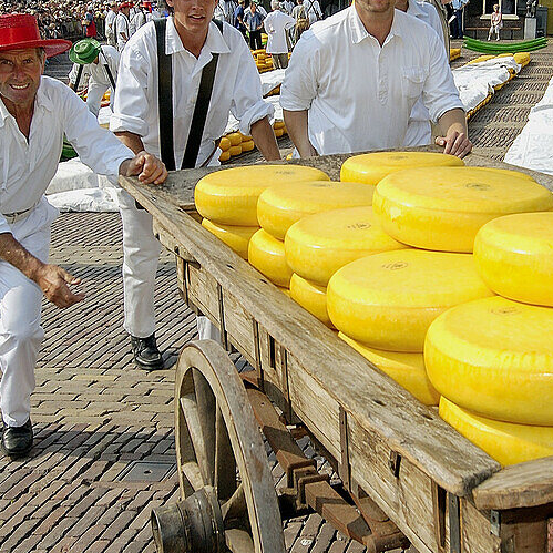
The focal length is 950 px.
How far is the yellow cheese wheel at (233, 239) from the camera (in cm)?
340.8
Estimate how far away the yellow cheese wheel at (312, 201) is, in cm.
305.5
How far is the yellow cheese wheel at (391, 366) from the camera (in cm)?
225.0
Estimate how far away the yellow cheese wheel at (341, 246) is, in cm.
264.1
